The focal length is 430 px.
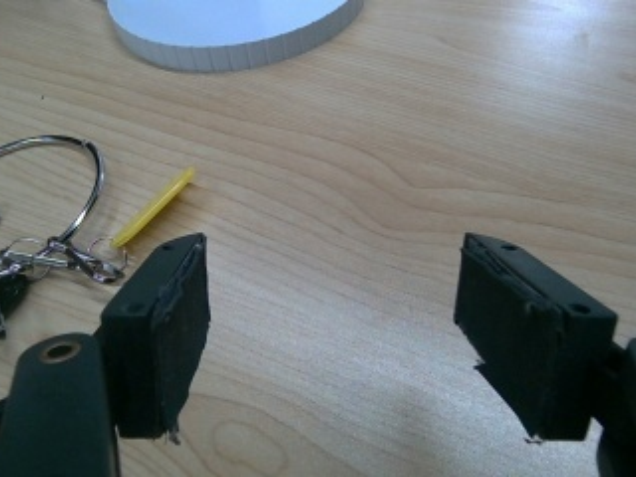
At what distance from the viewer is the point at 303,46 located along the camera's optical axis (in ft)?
0.795

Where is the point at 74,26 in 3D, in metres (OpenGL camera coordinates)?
(-0.162, 0.141, -0.276)

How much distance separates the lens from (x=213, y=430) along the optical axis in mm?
135

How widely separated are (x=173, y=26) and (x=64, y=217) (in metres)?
0.129

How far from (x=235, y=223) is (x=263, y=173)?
0.096 ft

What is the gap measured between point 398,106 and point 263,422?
0.158 meters

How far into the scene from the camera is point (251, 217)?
0.181m

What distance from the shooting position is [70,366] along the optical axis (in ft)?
0.199

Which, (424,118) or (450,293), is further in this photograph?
(424,118)

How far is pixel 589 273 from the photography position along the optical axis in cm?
16.0

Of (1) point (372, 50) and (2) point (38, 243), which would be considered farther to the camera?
(1) point (372, 50)

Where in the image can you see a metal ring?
[2,211]

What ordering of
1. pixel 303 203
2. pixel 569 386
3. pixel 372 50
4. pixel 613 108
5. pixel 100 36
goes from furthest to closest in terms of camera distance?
pixel 100 36 → pixel 372 50 → pixel 613 108 → pixel 303 203 → pixel 569 386

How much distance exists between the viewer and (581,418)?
74 millimetres

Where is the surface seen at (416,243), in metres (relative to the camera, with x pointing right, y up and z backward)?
(0.038, -0.002, -0.171)

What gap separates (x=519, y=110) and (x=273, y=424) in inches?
7.03

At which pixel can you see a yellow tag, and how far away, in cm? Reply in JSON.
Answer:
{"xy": [154, 209], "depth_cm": 17.0}

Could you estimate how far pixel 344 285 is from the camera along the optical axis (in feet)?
0.531

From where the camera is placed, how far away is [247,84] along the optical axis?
0.760ft
